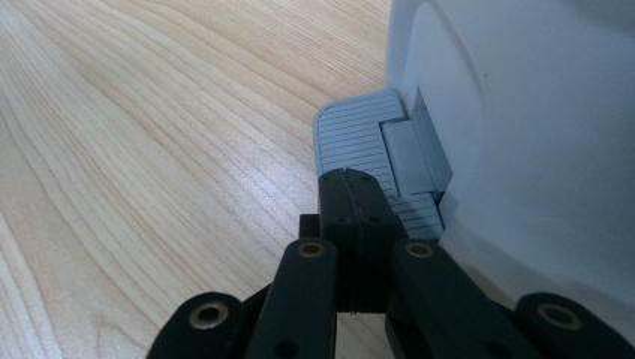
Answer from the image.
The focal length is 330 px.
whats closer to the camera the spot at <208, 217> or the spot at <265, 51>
the spot at <208, 217>
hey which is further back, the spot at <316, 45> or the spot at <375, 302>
the spot at <316, 45>
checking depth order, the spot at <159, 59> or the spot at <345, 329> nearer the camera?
the spot at <345, 329>
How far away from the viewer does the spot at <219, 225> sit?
0.128 metres
